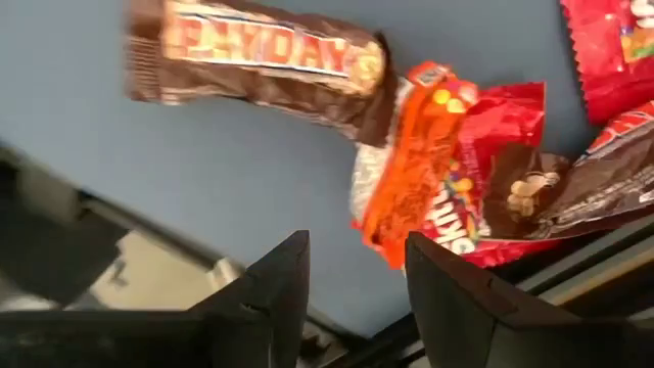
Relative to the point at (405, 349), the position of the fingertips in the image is higher.
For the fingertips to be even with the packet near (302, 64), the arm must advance 0.8 in.
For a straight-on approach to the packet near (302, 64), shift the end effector 0.8 in left and 2.1 in up.
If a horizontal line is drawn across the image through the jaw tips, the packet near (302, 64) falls above it.
